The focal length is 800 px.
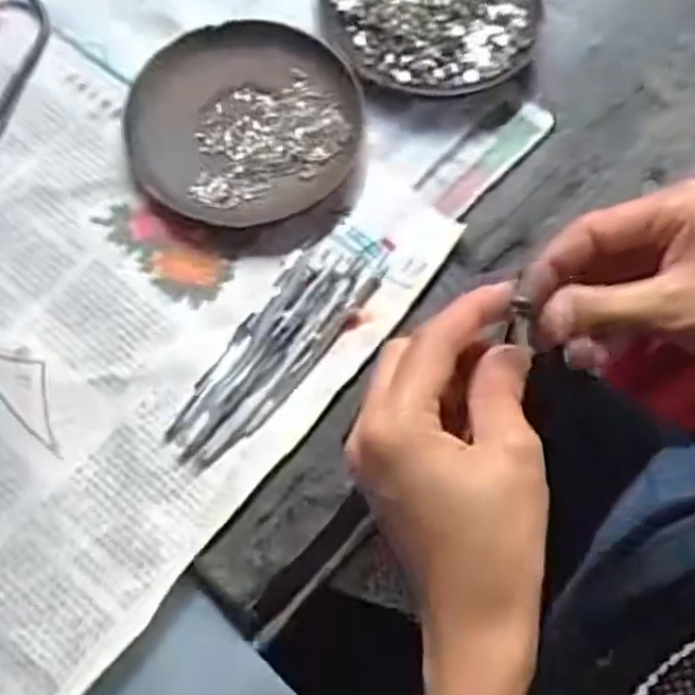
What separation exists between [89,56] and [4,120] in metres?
0.054

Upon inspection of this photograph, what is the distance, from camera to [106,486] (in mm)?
335

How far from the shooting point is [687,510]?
1.495 ft

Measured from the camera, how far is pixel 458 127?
0.401 meters

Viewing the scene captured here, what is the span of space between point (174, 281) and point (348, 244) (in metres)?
0.083

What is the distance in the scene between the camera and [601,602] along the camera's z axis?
42.4 cm

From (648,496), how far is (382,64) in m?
0.283

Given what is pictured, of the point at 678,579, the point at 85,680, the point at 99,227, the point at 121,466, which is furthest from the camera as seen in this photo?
the point at 678,579

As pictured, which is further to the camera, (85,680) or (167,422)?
(167,422)

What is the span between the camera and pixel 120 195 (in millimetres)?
381

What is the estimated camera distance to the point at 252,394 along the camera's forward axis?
34.6 centimetres

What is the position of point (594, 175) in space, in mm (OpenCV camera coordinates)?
(122, -85, 403)

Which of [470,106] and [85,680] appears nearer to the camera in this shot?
[85,680]

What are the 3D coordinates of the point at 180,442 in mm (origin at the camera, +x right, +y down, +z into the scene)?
(-72, 41, 340)

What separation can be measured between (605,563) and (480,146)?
0.237 meters

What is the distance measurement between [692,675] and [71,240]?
13.19 inches

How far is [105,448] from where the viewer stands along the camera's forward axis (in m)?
0.341

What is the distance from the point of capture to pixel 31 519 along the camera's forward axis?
32.7 cm

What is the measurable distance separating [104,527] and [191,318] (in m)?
0.100

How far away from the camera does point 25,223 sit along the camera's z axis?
37.6cm

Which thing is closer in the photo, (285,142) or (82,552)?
(82,552)

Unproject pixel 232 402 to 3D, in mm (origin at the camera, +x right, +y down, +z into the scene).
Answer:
(-50, 24, 344)

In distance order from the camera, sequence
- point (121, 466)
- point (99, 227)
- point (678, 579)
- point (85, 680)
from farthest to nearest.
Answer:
point (678, 579)
point (99, 227)
point (121, 466)
point (85, 680)
